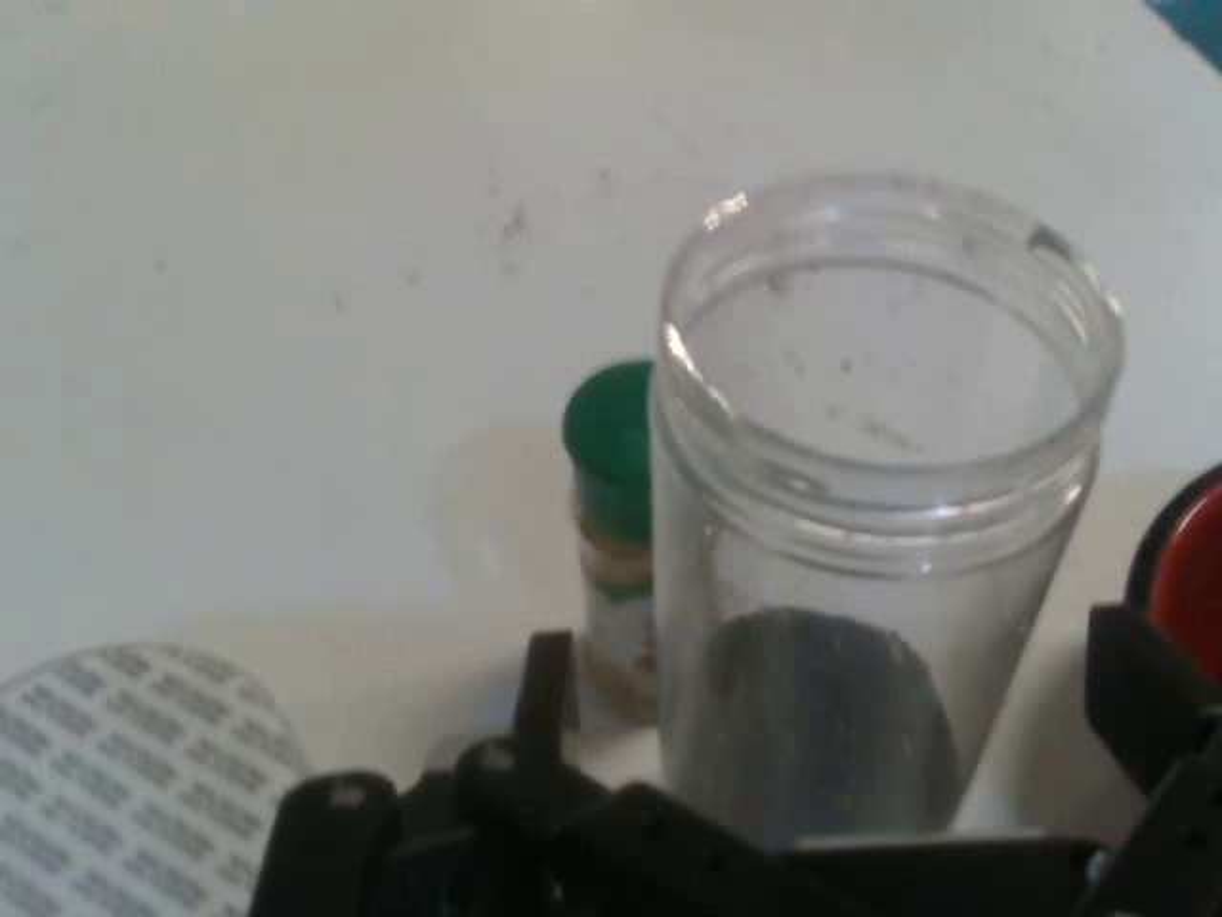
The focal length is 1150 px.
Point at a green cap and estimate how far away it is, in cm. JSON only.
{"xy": [608, 405], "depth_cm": 25.0}
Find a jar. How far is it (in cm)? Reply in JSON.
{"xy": [888, 354], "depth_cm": 18.9}
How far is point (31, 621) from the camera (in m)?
0.332
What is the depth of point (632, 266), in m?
0.434
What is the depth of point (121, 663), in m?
0.189
